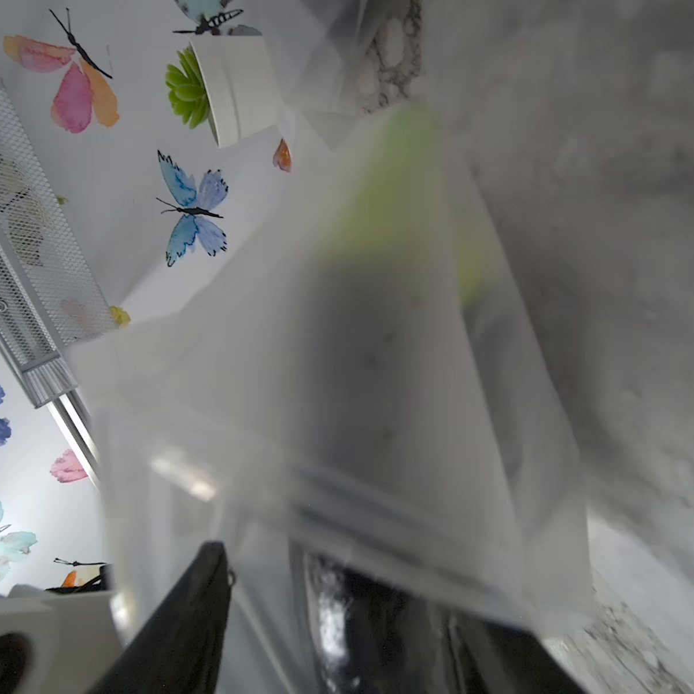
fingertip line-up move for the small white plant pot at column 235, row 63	left by 82 mm / up by 143 mm
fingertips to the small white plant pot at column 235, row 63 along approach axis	358 mm
